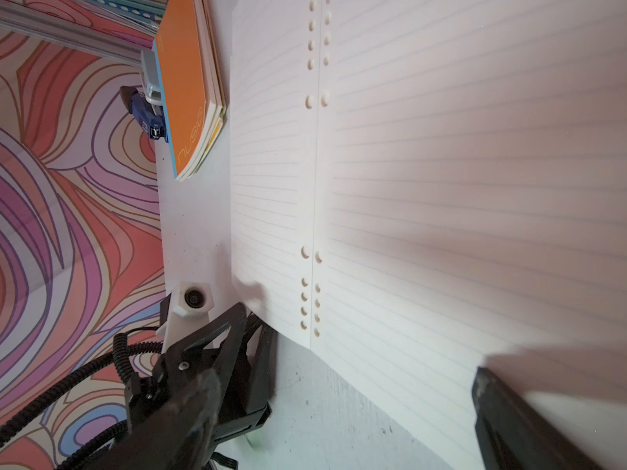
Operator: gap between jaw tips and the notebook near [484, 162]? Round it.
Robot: I estimate 9 cm.
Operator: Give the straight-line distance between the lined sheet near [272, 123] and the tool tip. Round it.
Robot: My estimate: 18 cm.
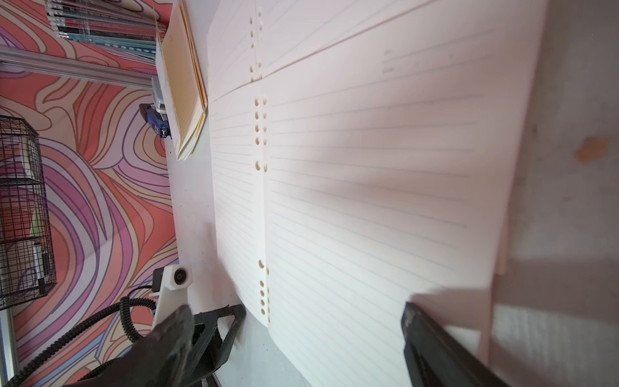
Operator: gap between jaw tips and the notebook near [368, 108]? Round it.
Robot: I estimate 10 cm.
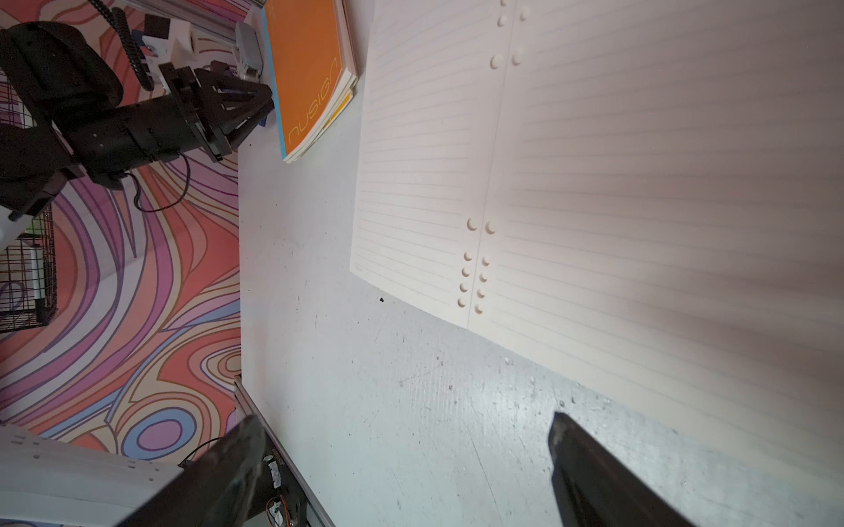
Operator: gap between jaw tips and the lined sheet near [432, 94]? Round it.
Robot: I estimate 20 cm.
